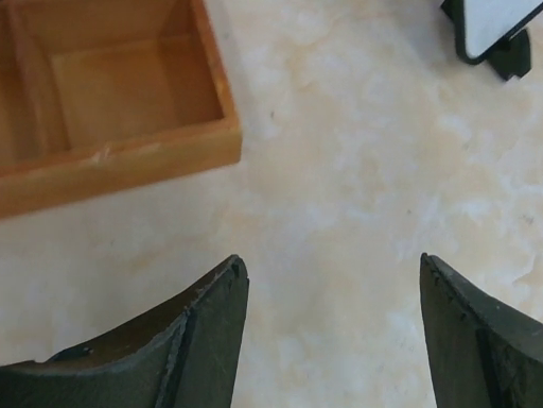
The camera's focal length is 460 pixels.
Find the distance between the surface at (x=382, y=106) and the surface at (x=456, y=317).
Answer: 21.2 centimeters
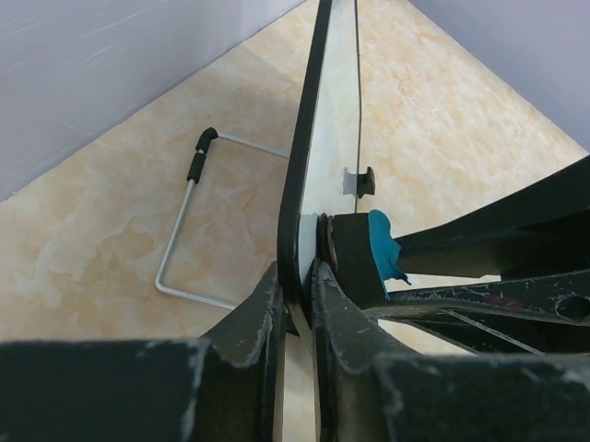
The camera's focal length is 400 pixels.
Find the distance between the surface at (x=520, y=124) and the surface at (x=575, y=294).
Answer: 59.0 centimeters
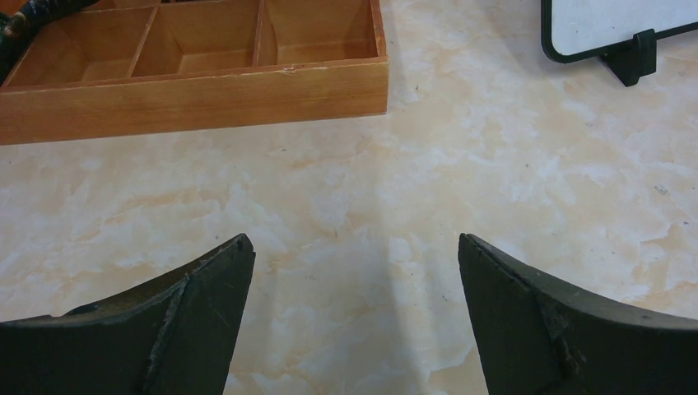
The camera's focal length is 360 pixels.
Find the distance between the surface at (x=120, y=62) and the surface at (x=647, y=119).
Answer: 42.5 centimeters
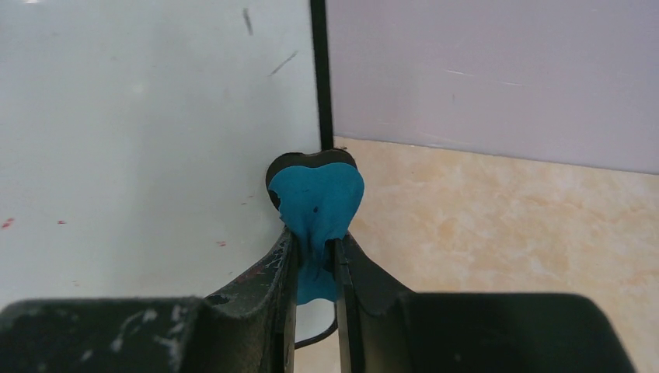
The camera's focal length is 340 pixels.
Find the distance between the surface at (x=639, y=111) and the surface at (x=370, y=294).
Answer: 31.3 centimeters
